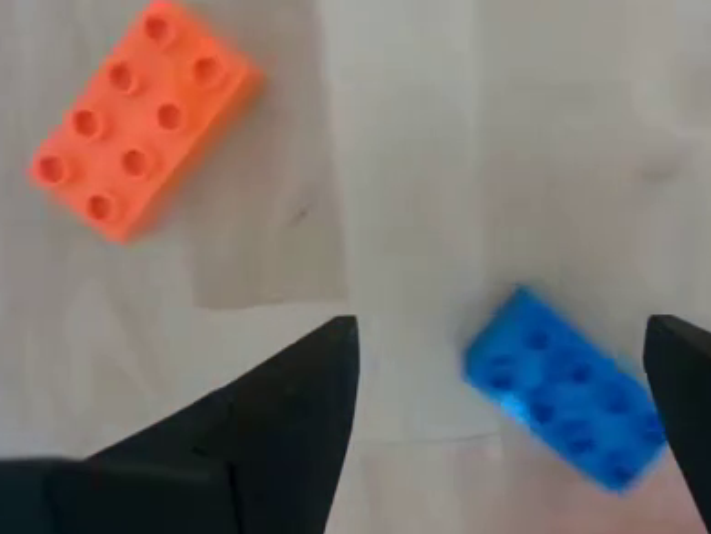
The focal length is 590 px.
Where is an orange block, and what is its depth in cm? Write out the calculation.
Pixel: (141, 116)
Edges: (74, 211), (214, 32)
Size in the image = sqrt((214 - 74)^2 + (211 - 32)^2) = 227 px
Actual size: about 6.3 cm
Distance = focal length * actual size / size in the image = 590 * 6.3 / 227 = 16.4 cm
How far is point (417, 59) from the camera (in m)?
0.179
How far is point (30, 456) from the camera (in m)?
0.196
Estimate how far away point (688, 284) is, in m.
0.191
